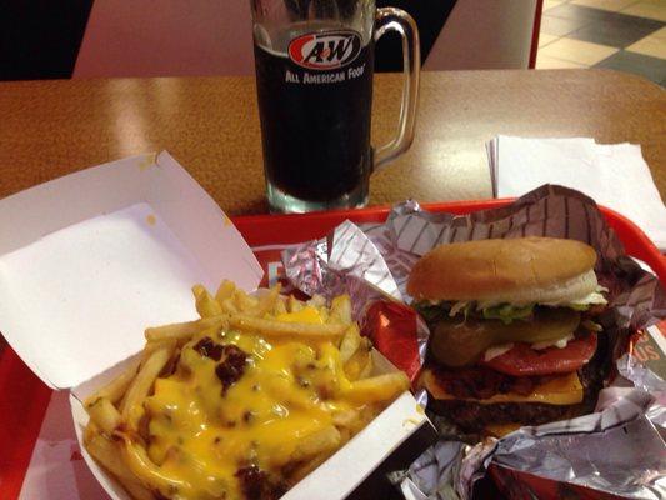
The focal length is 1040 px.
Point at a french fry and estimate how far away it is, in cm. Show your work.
Position in the image: (284, 328)
Opposite edges: (229, 323), (342, 333)
Size in pixels = √((342 - 229)² + (333 - 323)²) = 113 px
Real size ≈ 5.5 cm
Distance = focal length · real size / size in pixels = 1040 · 5.5 / 113 = 50.6 cm
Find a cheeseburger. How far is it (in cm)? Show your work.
Position in the image: (510, 330)
Opposite edges: (505, 433), (512, 240)
Size in pixels = √((512 - 505)² + (433 - 240)²) = 193 px
Real size ≈ 10.5 cm
Distance = focal length · real size / size in pixels = 1040 · 10.5 / 193 = 56.6 cm
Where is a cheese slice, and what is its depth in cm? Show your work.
Position in the image: (539, 394)
Opposite edges: (420, 384), (581, 393)
Size in pixels = √((581 - 420)² + (393 - 384)²) = 161 px
Real size ≈ 8.8 cm
Distance = focal length · real size / size in pixels = 1040 · 8.8 / 161 = 56.8 cm
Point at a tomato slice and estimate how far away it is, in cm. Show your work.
Position in the image: (545, 358)
Opposite edges: (484, 364), (595, 350)
Size in pixels = √((595 - 484)² + (364 - 350)²) = 112 px
Real size ≈ 6.1 cm
Distance = focal length · real size / size in pixels = 1040 · 6.1 / 112 = 56.6 cm
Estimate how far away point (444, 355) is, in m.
0.57
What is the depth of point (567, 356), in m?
0.57
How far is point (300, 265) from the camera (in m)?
0.62
